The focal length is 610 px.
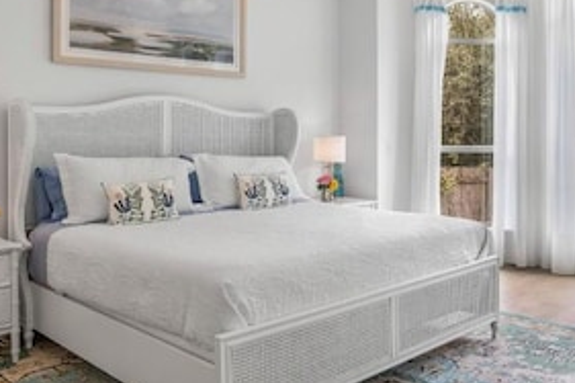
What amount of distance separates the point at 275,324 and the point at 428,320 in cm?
103

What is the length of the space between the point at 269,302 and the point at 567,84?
3673 mm

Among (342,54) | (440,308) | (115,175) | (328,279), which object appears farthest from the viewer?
(342,54)

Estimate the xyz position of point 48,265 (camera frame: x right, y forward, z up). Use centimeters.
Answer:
(-126, 345, -38)

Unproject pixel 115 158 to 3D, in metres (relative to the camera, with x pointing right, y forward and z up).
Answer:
(-1.06, 3.97, 0.22)

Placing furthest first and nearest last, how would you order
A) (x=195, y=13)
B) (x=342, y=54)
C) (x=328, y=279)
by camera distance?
(x=342, y=54) > (x=195, y=13) > (x=328, y=279)

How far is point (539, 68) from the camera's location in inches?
200

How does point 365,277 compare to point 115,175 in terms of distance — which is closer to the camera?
point 365,277

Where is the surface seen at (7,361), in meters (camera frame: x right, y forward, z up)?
(-1.44, 3.44, -0.87)

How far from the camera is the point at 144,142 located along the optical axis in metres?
4.30

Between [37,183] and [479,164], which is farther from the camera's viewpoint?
[479,164]

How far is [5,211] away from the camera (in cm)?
387

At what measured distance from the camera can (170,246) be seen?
2.84m

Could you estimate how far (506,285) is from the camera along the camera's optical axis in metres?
4.75

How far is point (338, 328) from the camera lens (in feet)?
8.76

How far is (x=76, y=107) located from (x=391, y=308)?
2.40 meters

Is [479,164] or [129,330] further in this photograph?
[479,164]

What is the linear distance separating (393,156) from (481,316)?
250cm

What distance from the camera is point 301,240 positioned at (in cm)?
293

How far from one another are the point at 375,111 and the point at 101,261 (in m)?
3.06

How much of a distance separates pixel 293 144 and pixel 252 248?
2.34m

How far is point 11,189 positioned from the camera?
3.74 metres

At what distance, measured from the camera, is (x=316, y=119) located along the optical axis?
18.0ft
